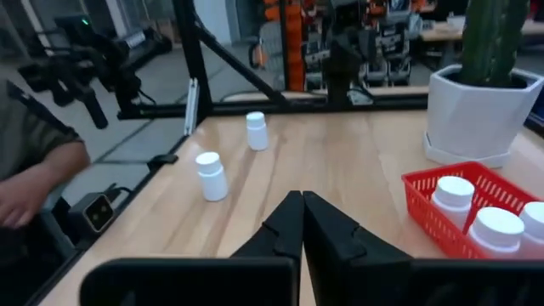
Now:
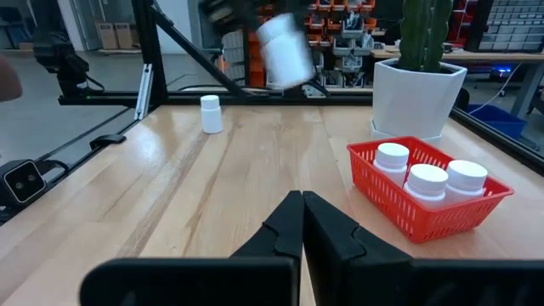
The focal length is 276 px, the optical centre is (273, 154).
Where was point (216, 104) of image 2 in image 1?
[261, 122]
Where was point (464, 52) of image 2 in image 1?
[534, 24]
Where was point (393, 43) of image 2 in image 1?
[444, 19]
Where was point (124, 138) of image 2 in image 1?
[176, 158]
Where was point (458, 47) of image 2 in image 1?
[529, 17]
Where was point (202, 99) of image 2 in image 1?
[248, 117]
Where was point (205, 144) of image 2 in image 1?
[253, 164]
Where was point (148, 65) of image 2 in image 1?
[194, 80]
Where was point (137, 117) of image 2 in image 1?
[186, 133]
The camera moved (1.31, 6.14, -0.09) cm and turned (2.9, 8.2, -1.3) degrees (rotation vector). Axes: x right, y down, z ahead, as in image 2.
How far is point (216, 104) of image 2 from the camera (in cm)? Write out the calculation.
Match in image 1: (261, 122)
Lens distortion: small
Without the rotation = (261, 122) rotated by (-2.9, -8.2, 1.3) degrees = (222, 135)
Parallax in y = 135 - 104 = 31 px
Pixels from centre = 135 - 154 = -19 px
Depth = (focal length * move down - pixels from centre * move ahead) / parallax = (276 * 6.14 - (-19) * (-0.09)) / 31 = (1694.64 - 1.71) / 31 = 1692.93 / 31 = 54.6 cm
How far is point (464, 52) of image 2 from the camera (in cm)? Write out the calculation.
Match in image 1: (534, 24)
Lens distortion: small
Without the rotation = (534, 24) rotated by (-2.9, -8.2, 1.3) degrees = (466, 59)
Parallax in y = 59 - 52 = 7 px, too small to triangulate
Estimated depth: about 208.7 cm
